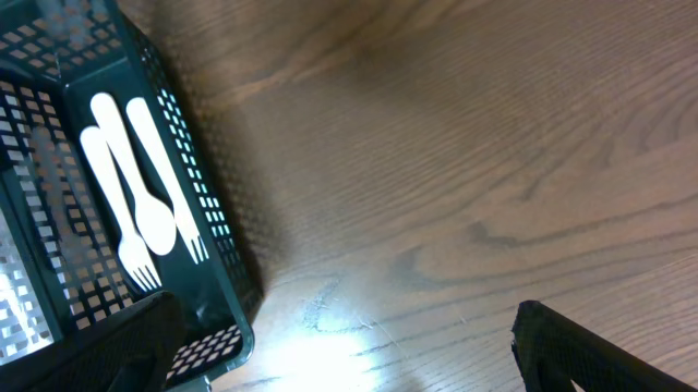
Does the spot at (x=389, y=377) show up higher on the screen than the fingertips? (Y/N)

N.

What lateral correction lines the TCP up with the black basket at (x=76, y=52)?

9.1 in to the left.

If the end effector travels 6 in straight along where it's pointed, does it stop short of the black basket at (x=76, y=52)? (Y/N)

Y.

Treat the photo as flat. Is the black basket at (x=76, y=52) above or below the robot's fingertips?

Above.

